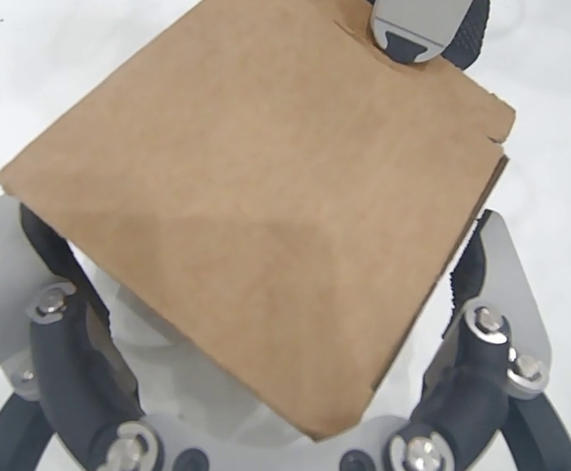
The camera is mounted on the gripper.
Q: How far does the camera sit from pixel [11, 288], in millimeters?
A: Somewhere near 78 mm.
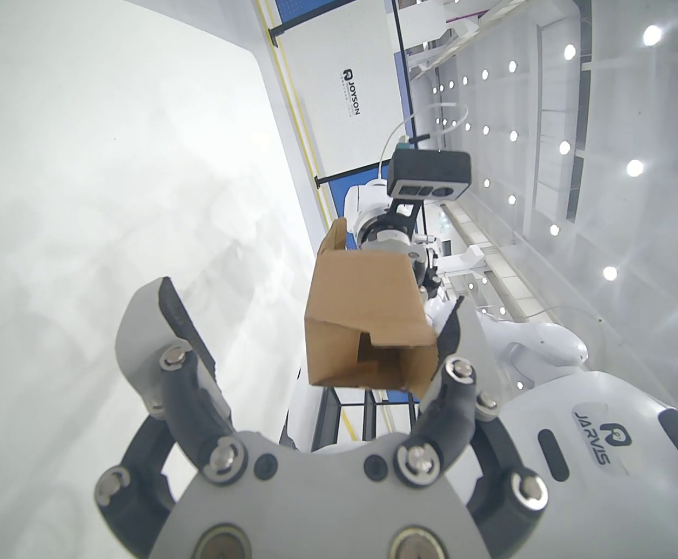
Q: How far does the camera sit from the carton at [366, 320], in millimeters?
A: Somewhere near 164 mm.
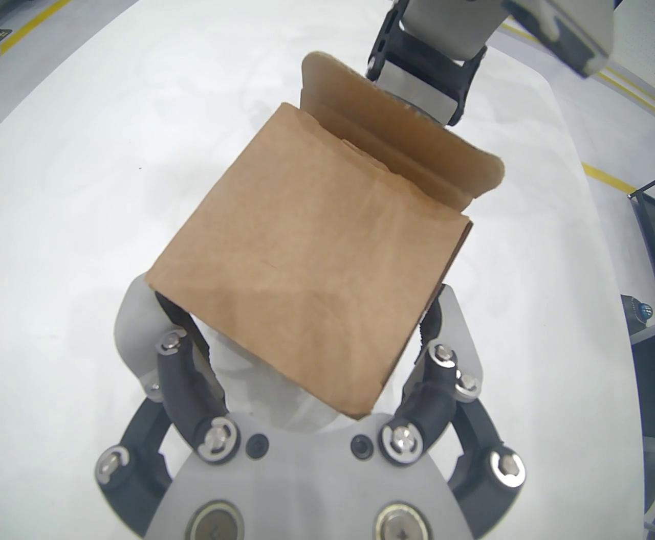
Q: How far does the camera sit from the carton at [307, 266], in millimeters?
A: Somewhere near 88 mm.
